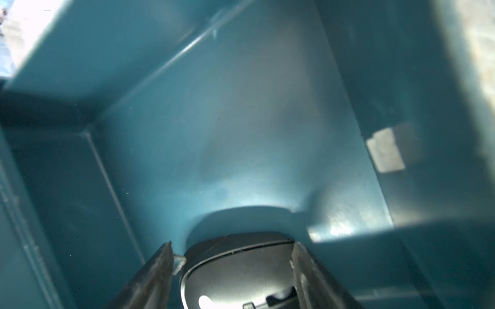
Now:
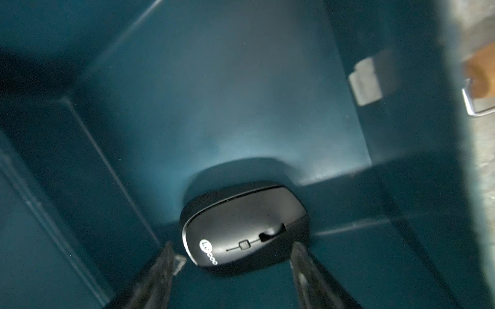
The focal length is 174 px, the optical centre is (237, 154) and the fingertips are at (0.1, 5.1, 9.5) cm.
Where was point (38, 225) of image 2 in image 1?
[30, 273]
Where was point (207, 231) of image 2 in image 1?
[208, 287]
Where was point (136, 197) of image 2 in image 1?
[138, 234]
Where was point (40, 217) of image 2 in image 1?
[34, 264]
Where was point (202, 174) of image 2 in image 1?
[207, 217]
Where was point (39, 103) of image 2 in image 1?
[60, 137]
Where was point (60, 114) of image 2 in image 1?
[78, 147]
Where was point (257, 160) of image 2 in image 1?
[266, 208]
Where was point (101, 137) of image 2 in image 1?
[113, 170]
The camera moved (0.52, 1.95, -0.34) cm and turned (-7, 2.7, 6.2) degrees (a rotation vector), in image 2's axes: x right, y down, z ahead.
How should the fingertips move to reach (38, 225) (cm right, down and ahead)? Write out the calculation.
Same point in image 1: (30, 273)
Lens distortion: small
With the camera's turn undone = (30, 273) rotated by (7, -2.7, -6.2) degrees = (40, 270)
Shift in y = 270 - 225 = 45 px
Pixels from centre = 270 - 154 = 116 px
Depth = (focal length * move down - pixels from centre * move ahead) / shift = (174 * 1.95 - 116 * (-0.34)) / 45 = (339.3 - (-39.44)) / 45 = 378.74 / 45 = 8.4 cm
Right of the camera: about -9.7 cm
Down from the camera: about 3.2 cm
From the fingertips = (right, down, depth) - fingertips = (-9.7, 3.2, 8.4) - (0.1, 5.1, 9.5) = (-9.8, -1.9, -1.1) cm
Between the fingers? no
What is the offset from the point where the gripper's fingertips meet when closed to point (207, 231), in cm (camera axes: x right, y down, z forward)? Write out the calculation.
Same point in image 1: (208, 287)
Lens distortion: small, but non-square pixels can throw off triangulation
Depth: about 12.4 cm
Right of the camera: about -2.2 cm
Down from the camera: about 5.1 cm
From the fingertips = (right, down, depth) - fingertips = (-2.2, 5.1, 12.4) - (0.1, 5.1, 9.5) = (-2.3, 0.0, 2.9) cm
Between the fingers? no
